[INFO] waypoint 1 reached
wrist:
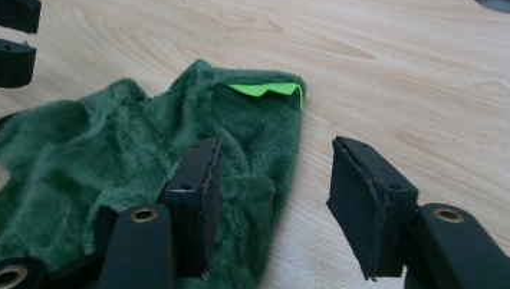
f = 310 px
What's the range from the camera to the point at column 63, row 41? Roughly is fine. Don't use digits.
Twenty-seven centimetres.
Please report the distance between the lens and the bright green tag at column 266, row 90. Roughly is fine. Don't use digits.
Eighteen centimetres.
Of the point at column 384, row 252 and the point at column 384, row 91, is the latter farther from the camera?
Yes.
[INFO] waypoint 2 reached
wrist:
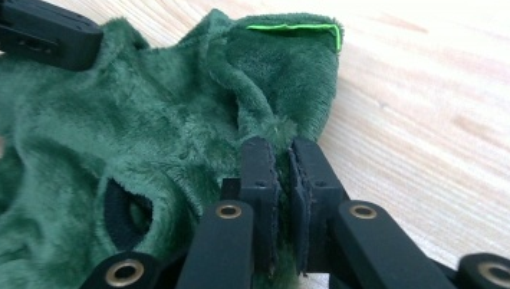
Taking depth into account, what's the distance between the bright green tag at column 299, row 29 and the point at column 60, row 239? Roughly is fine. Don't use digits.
Twelve centimetres.
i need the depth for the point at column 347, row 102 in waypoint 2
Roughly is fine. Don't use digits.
Seventeen centimetres.
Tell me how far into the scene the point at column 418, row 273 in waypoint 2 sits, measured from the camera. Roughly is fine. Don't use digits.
Five centimetres.
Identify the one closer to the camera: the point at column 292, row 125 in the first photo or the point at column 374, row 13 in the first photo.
The point at column 292, row 125 in the first photo.
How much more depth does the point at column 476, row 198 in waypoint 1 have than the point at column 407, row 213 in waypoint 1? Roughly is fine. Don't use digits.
Eight centimetres.
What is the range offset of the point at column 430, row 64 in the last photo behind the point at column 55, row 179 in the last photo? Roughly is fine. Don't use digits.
Five centimetres.
